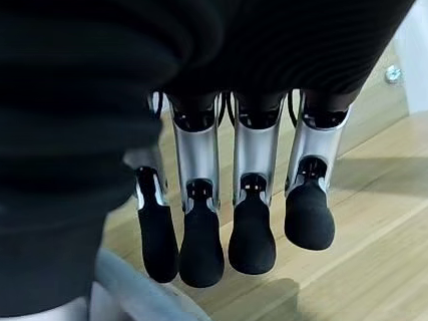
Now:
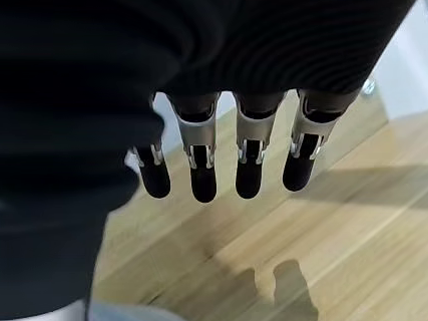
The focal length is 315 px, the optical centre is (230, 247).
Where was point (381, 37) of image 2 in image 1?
on the gripper
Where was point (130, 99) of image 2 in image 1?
on the gripper
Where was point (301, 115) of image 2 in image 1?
on the gripper
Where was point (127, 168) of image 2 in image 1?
on the gripper
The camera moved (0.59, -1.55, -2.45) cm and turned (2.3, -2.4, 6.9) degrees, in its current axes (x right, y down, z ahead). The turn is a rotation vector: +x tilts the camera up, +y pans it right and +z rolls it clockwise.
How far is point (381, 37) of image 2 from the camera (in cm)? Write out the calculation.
Same point in image 1: it moves with the camera, so can't triangulate
Depth: about 7.0 cm
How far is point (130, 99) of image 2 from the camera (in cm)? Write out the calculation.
Same point in image 1: it moves with the camera, so can't triangulate
Depth: about 5.4 cm
